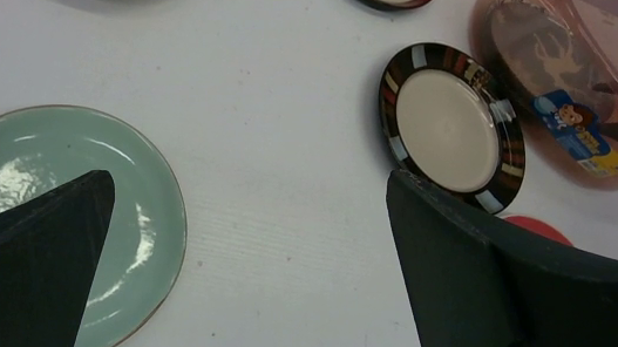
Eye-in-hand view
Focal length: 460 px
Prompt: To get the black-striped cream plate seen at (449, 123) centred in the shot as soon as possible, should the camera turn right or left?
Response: right

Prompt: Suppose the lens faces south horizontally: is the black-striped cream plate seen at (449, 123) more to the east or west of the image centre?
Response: west

